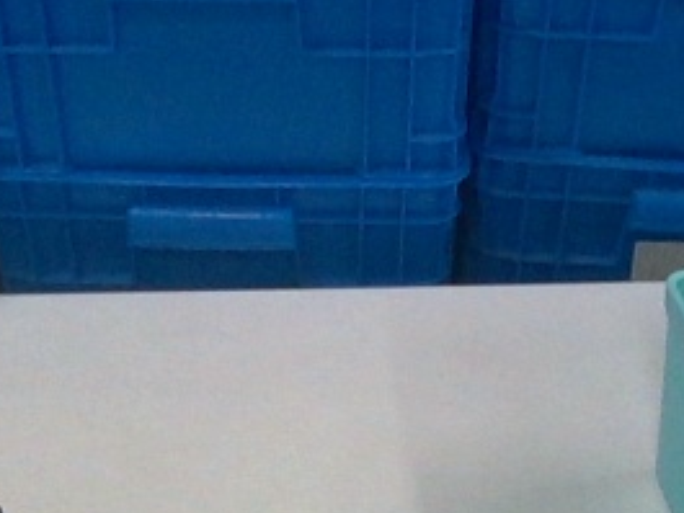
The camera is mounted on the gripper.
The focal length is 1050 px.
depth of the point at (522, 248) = 0.713 m
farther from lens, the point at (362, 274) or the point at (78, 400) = the point at (362, 274)
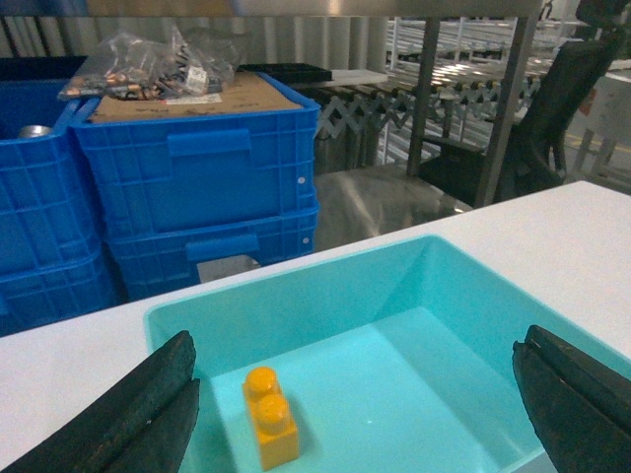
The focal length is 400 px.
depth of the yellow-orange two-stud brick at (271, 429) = 0.300 m
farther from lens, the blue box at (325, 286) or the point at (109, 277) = the point at (109, 277)
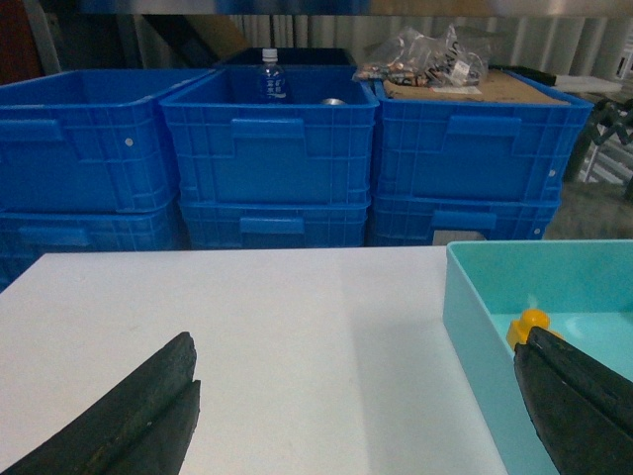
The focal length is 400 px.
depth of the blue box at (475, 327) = 0.365 m
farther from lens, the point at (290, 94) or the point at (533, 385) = the point at (290, 94)
